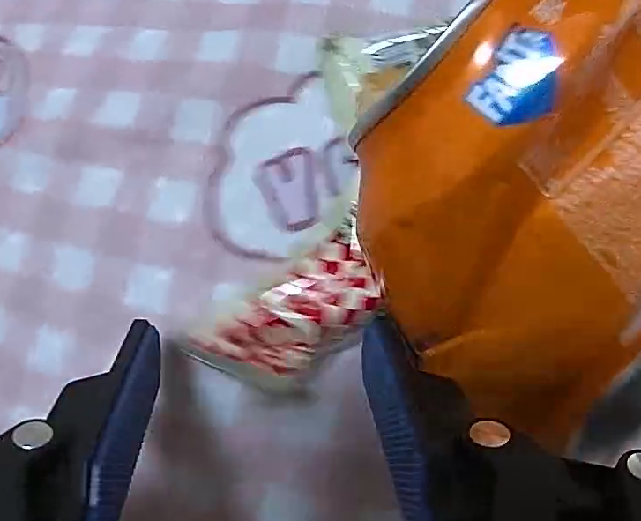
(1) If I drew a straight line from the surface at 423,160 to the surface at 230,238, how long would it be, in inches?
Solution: Close to 3 inches.
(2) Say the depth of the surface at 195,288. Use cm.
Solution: Roughly 14 centimetres.
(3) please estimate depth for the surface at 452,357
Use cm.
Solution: 10 centimetres.
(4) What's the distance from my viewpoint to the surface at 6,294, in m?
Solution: 0.14 metres from the camera.
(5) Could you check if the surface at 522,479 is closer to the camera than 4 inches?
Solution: yep
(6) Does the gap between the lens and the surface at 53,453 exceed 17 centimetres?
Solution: nope
